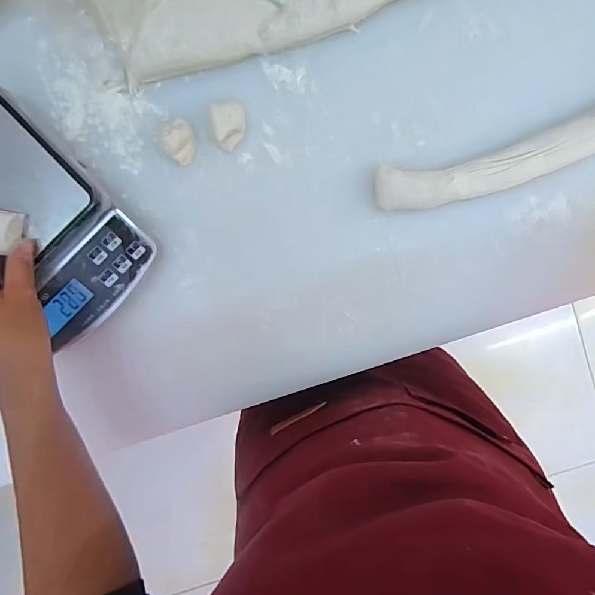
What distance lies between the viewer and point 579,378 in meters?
1.226

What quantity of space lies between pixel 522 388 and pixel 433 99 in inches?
41.29

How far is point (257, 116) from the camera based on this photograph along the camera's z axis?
0.404 m

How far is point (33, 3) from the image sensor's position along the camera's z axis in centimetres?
37.1

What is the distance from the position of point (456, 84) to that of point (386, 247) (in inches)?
6.52

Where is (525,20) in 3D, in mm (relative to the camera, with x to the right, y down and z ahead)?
(214, -260, 392)

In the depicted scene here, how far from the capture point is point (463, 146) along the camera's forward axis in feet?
1.313

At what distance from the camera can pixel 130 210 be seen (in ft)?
1.342

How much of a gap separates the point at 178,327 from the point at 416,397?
0.249 metres

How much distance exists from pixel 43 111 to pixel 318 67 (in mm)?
268

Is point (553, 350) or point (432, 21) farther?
point (553, 350)

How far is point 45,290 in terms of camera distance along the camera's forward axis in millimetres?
385

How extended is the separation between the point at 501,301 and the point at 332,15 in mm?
317

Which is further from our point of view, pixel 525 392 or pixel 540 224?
pixel 525 392

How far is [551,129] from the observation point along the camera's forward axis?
1.280 ft

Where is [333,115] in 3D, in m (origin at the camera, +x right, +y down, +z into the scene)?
(0.035, -0.176, 0.406)

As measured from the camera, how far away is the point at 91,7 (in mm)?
372

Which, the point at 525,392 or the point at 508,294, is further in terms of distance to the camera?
the point at 525,392

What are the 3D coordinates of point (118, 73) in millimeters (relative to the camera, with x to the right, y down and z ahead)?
(-171, -215, 400)

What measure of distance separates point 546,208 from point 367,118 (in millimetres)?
196

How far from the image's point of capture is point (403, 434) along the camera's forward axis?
1.110 feet
